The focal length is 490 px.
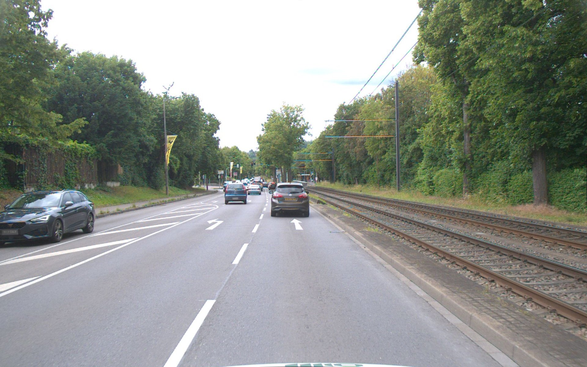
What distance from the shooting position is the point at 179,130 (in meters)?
61.1

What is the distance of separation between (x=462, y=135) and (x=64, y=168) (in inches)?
1078

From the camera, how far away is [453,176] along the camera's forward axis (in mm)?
33419

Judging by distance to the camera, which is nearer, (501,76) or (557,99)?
(557,99)

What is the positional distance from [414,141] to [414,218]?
30.3 m

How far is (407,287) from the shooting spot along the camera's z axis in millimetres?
7323

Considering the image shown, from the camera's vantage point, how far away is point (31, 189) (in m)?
29.4

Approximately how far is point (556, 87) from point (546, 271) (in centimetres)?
1395

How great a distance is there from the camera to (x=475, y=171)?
29464mm

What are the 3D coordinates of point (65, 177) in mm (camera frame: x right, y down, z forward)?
(-16192, -206, 34343)

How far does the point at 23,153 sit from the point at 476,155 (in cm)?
2696

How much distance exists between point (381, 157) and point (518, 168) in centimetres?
3319

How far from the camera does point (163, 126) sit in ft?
195

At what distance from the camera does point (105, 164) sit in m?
45.9

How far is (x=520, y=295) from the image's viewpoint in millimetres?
7341

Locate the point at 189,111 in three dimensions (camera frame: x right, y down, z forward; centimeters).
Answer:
(-1305, -795, 5934)

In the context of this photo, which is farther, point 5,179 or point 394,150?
point 394,150

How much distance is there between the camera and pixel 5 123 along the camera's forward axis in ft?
87.4

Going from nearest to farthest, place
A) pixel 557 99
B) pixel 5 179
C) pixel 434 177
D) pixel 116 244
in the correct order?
pixel 116 244
pixel 557 99
pixel 5 179
pixel 434 177

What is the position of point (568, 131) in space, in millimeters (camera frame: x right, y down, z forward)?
(11281, -1935, 20585)

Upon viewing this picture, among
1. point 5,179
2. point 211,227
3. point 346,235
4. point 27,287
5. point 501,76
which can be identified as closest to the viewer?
point 27,287

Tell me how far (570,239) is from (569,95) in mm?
9628
